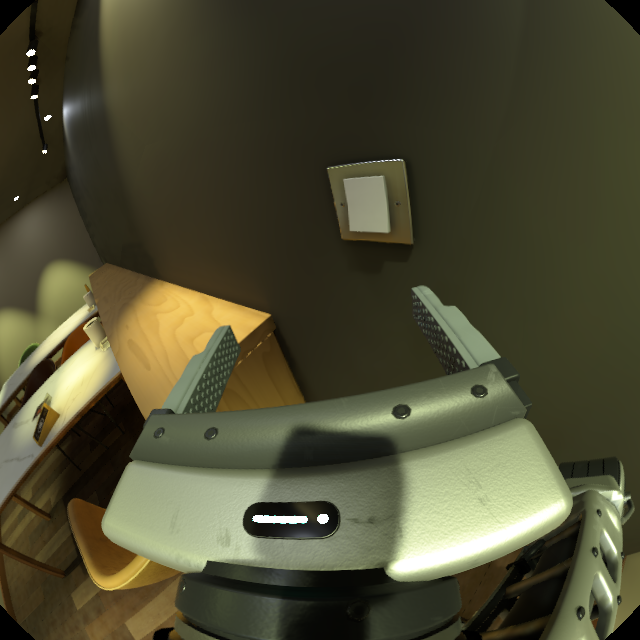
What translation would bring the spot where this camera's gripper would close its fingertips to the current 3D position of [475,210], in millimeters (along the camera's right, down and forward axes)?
(135, -96, 30)

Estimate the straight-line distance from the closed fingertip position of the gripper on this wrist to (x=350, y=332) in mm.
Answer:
247

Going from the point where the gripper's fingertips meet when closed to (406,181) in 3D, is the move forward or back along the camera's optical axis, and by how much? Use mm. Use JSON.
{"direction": "forward", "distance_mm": 47}

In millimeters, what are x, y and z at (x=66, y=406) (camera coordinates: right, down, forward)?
(-1228, 419, 766)

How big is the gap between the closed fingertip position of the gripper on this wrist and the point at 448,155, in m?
0.18

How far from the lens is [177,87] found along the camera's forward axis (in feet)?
0.86

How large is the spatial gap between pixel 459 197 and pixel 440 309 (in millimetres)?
141

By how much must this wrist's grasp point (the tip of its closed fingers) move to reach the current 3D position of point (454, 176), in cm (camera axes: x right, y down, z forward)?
(11.5, -12.3, 2.4)

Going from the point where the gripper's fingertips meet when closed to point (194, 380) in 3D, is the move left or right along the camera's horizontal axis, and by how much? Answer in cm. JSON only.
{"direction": "left", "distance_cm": 5.9}

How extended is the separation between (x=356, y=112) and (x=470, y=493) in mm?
272

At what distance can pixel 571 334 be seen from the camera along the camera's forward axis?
0.570ft

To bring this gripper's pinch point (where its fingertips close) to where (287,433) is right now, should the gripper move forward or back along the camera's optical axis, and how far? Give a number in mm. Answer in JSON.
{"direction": "back", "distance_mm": 94}

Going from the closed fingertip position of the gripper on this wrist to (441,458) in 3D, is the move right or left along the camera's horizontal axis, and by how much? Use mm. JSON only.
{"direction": "right", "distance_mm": 24}

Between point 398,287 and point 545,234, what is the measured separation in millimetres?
174

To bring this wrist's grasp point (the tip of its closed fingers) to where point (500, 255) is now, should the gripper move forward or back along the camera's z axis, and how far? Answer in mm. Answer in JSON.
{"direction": "forward", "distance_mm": 38}

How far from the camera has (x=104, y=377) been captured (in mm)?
882

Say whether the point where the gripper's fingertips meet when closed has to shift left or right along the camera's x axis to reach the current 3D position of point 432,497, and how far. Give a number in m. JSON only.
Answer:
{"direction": "right", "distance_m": 0.020}

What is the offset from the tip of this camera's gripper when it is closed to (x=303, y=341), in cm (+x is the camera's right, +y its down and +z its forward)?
(-3.2, 4.1, 34.6)

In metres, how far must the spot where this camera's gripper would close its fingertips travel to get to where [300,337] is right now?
0.35

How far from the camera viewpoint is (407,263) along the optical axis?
26.2cm
